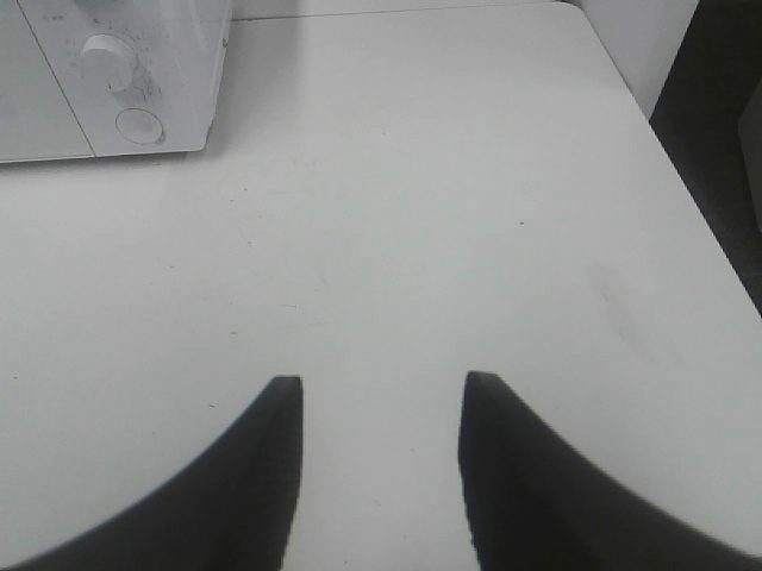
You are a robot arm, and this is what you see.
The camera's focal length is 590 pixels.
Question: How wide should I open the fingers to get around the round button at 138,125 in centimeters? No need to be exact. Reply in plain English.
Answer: Approximately 4 centimeters.

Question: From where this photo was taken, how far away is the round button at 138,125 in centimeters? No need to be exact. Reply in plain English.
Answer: I'd estimate 49 centimeters.

